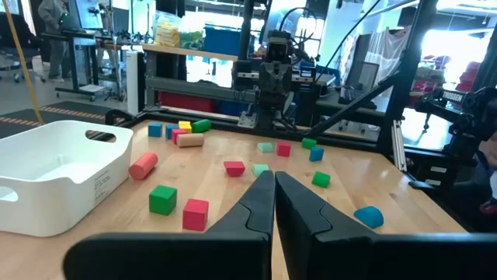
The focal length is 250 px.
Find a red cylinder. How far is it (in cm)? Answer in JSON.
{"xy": [140, 168], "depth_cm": 43.6}
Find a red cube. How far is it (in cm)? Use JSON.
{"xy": [196, 210], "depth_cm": 33.8}
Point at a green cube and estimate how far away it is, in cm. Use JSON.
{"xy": [163, 197], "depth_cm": 35.9}
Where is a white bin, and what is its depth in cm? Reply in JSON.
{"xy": [63, 169], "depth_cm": 43.1}
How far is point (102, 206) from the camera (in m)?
0.365
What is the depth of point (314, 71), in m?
0.595
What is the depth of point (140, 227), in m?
0.337
